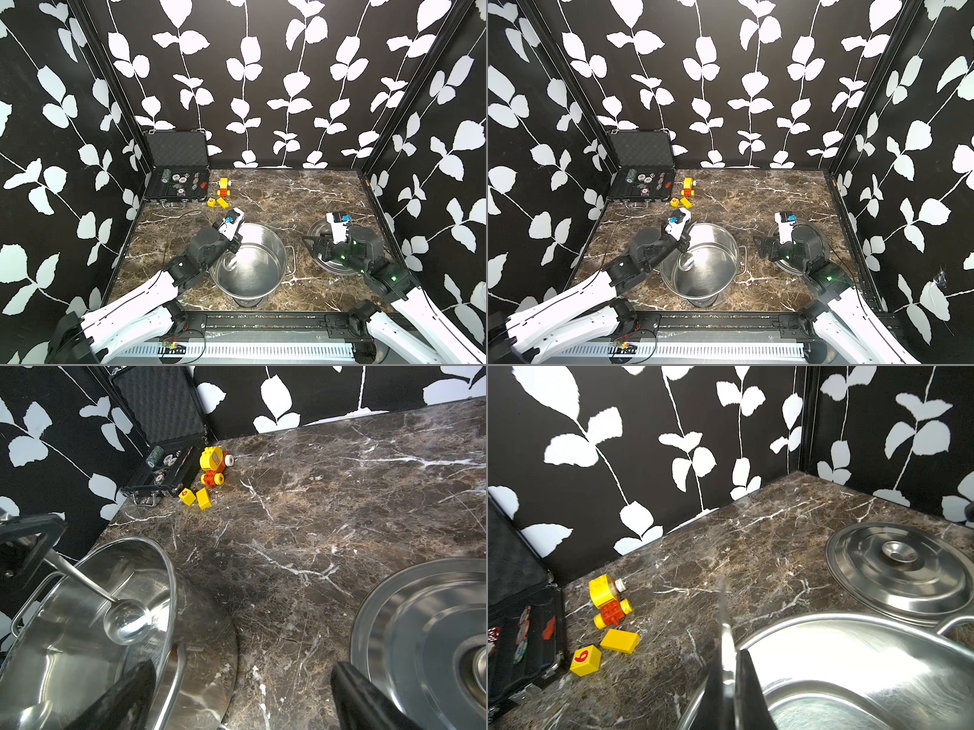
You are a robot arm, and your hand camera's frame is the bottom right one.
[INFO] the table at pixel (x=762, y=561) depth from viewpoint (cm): 47
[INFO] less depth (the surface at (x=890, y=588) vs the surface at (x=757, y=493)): surface at (x=890, y=588)
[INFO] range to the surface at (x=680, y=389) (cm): 47
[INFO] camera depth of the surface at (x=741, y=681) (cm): 7
